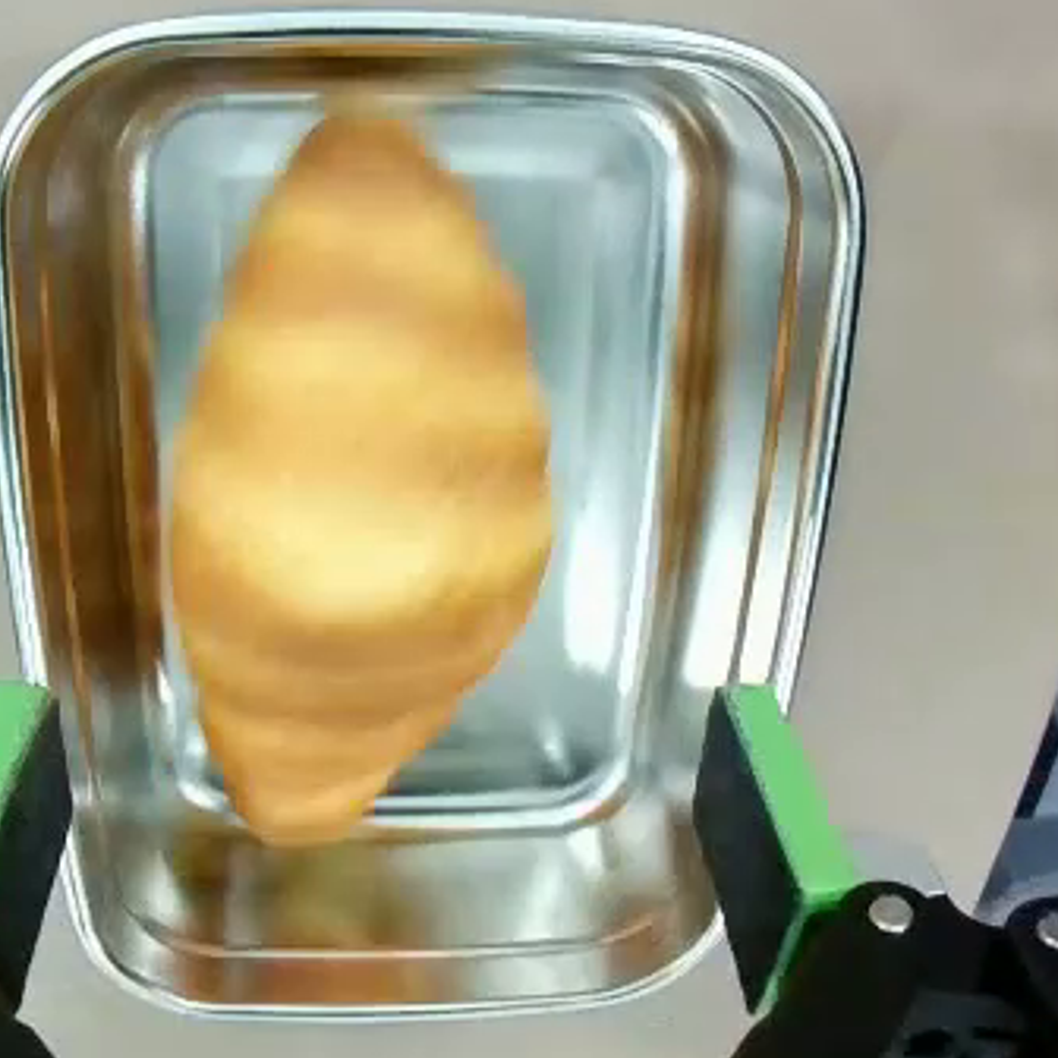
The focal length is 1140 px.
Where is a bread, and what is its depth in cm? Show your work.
Location: (357, 458)
Endpoints: (172, 486), (550, 470)
Size in the image = √((550 − 172)² + (486 − 470)²) = 378 px
Actual size ≈ 6.2 cm
Depth = focal length × actual size / size in the image = 1140 × 6.2 / 378 = 18.7 cm
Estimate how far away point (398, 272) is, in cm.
17.2
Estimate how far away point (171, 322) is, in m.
0.216
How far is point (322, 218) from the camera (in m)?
0.174
